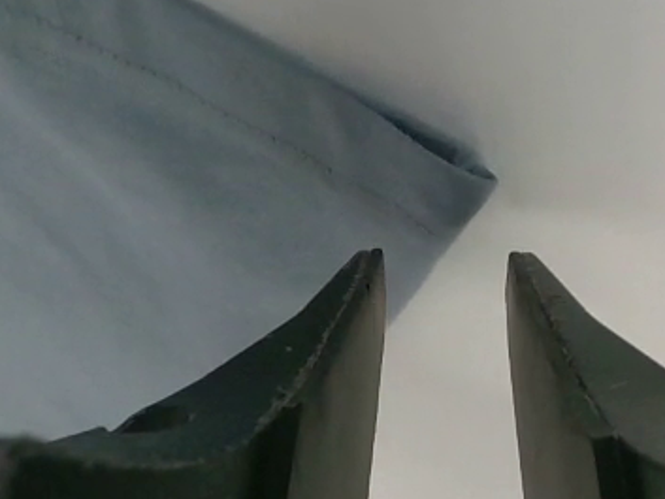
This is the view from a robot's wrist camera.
Checking point (110, 403) against point (434, 354), the farther from the camera turns out to be point (110, 403).
The direct distance between point (289, 270) and point (556, 330) works out to 117 mm.
The depth of point (174, 32) is 186 mm.
From where the picture was taken, point (490, 379) is about 206 mm away.
Point (556, 330) sits 101 mm from the camera.
Measured from the camera, point (289, 270) is 209 mm away.
